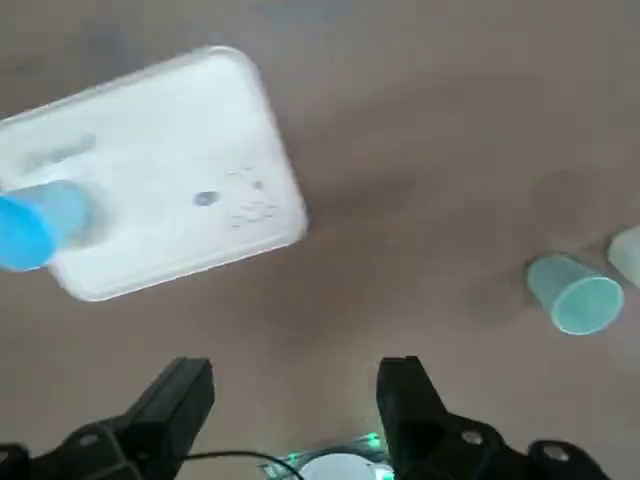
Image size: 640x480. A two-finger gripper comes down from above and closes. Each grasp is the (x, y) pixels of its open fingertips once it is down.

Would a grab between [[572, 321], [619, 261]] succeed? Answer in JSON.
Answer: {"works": false, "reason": "slips"}

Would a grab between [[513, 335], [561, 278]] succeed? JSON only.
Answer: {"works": false, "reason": "finger_hits_object"}

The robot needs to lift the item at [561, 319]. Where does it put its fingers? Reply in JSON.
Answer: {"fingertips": [[538, 314], [597, 261]]}

